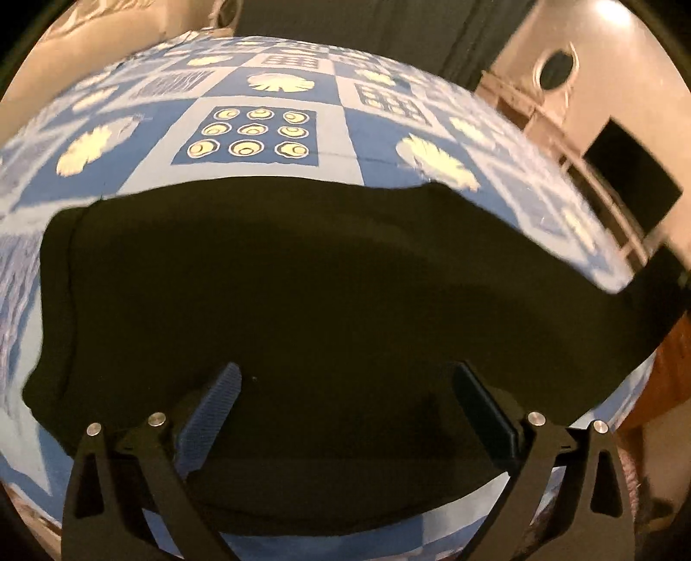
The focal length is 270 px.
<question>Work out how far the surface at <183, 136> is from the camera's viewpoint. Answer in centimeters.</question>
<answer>21.0 centimeters</answer>
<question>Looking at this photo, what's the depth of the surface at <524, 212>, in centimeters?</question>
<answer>33.4 centimeters</answer>
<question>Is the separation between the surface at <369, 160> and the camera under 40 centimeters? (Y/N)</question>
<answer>Y</answer>
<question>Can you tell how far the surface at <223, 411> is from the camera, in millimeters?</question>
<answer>82 millimeters</answer>
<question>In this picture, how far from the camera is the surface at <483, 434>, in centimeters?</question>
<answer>7.4 centimeters</answer>
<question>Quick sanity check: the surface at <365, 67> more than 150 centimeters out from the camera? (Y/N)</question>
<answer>N</answer>
